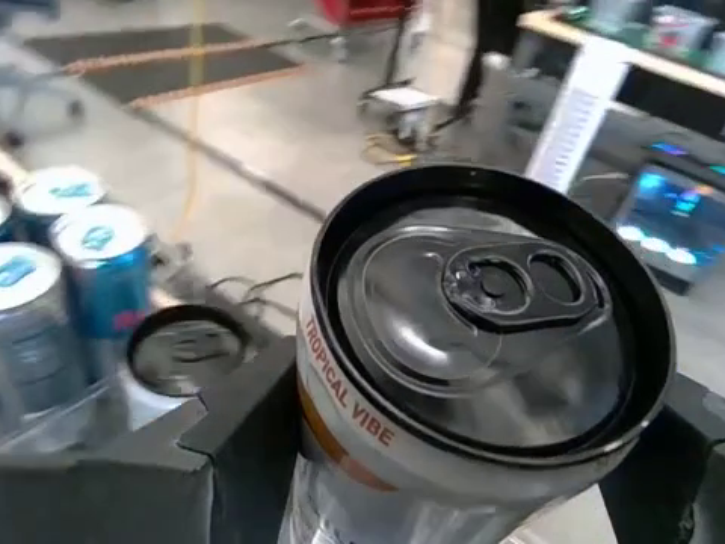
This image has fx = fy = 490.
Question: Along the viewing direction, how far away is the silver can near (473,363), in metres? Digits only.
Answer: 0.064

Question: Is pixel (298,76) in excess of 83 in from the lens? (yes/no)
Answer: Yes

